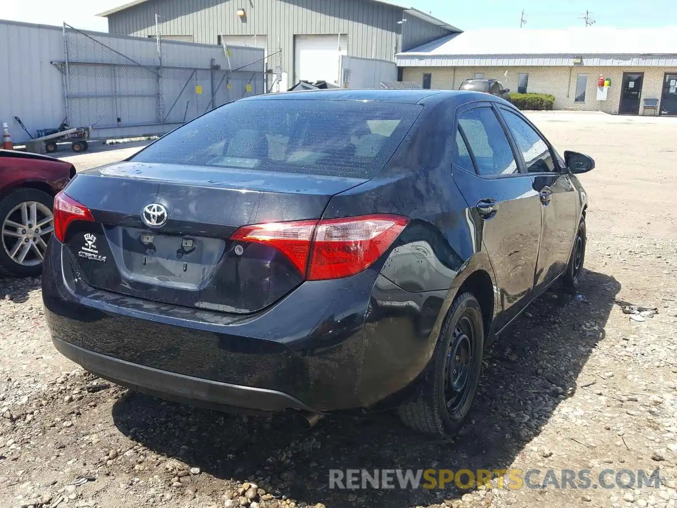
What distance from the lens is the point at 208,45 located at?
76.0ft

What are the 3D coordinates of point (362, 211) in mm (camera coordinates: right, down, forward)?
(93, -161, 2451)

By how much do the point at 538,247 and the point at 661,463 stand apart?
151 cm

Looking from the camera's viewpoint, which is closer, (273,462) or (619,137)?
(273,462)

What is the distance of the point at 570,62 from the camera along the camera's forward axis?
40469 mm

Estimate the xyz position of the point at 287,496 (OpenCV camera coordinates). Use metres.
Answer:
(-0.21, 1.01, 2.68)

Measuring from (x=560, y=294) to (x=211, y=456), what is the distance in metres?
3.67

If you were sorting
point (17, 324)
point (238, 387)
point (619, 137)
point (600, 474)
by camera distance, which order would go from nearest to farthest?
point (238, 387) → point (600, 474) → point (17, 324) → point (619, 137)

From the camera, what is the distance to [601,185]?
473 inches

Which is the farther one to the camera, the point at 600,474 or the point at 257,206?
the point at 600,474

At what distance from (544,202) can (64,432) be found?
3072mm

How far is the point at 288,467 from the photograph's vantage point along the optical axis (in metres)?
2.89

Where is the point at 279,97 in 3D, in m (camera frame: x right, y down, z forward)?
(-0.34, -0.90, 3.68)

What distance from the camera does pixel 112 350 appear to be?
266 cm

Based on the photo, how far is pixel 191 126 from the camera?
11.7 feet

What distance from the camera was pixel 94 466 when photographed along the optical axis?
2859 mm

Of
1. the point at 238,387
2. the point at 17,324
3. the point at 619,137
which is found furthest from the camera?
the point at 619,137

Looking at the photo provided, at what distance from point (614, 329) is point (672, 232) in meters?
4.11

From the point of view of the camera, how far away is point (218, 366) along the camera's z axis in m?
2.44

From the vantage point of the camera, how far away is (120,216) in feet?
8.62

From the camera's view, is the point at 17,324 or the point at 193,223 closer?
the point at 193,223

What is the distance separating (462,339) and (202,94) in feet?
69.8

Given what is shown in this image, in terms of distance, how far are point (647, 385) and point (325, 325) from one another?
2.47 meters
